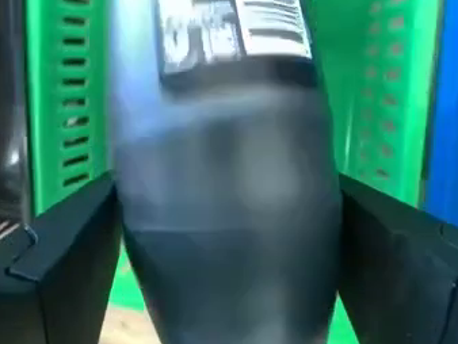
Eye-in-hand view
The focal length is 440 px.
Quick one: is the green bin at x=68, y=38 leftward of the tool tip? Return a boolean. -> true
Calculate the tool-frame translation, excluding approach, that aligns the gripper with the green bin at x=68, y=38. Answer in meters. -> 0.052 meters to the left, 0.028 meters up
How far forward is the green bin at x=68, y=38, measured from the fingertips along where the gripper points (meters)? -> 0.058 meters
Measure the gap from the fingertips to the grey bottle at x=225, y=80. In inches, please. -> 1.7 inches
